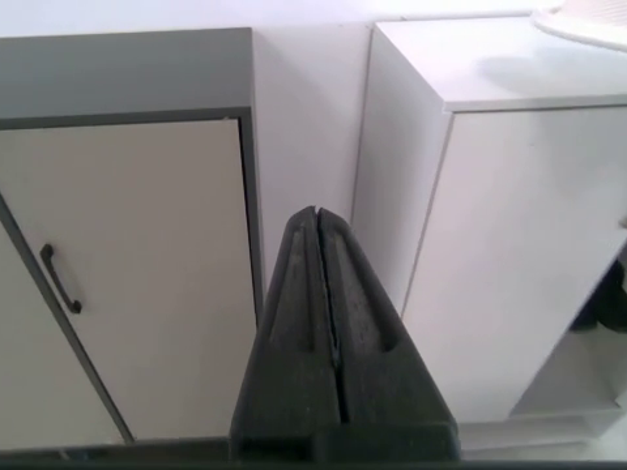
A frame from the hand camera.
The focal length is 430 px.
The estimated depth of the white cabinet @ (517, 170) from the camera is 45.8 cm.
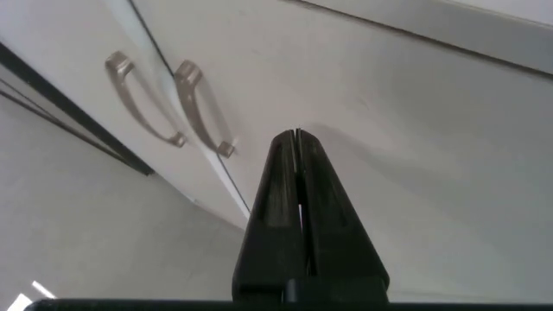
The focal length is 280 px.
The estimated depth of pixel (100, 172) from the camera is 104.1 cm.
